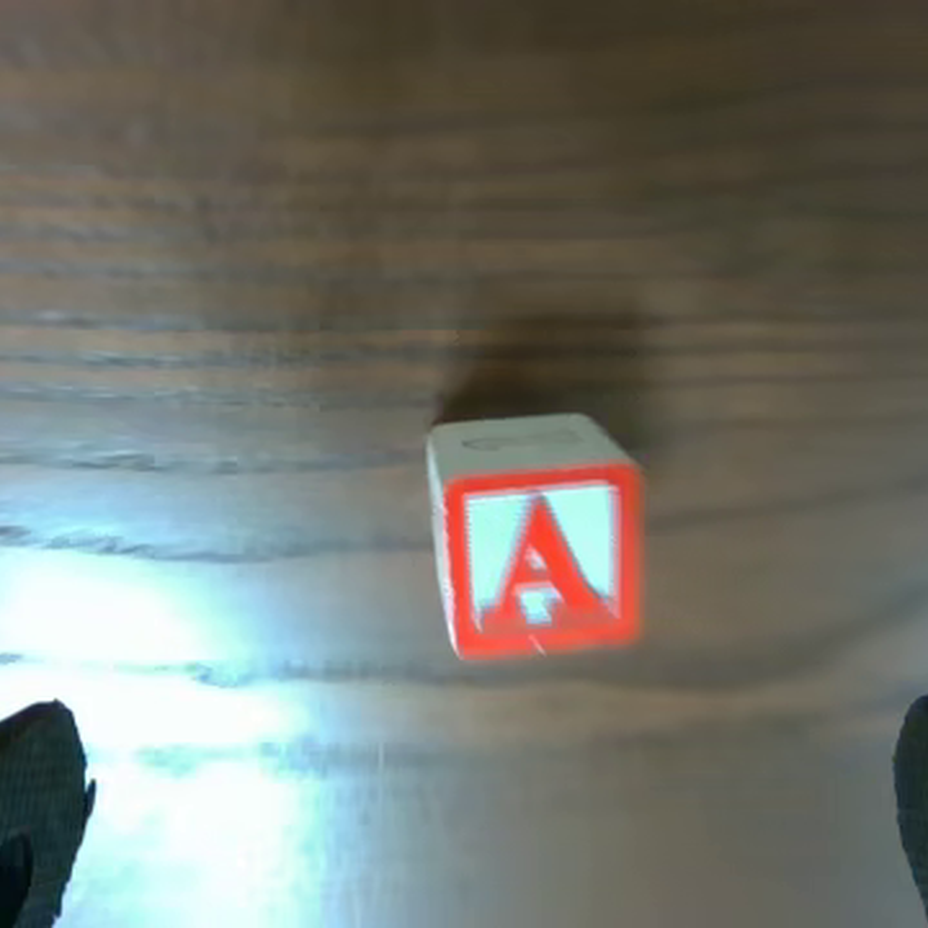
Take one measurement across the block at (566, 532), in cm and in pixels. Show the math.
True size ≈ 3.2 cm
Endpoints: (437, 543), (640, 527)
Size in pixels = √((640 − 437)² + (543 − 527)²) = 204 px
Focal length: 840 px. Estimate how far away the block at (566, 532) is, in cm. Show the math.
Depth = focal length × true size ÷ size in pixels = 840 × 3.2 ÷ 204 = 13.2 cm
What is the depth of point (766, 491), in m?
0.163
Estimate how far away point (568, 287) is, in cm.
14.7
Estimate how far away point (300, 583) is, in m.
0.157
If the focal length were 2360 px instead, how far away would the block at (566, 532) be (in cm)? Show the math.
Depth = focal length × true size ÷ size in pixels = 2360 × 3.2 ÷ 204 = 37.0 cm
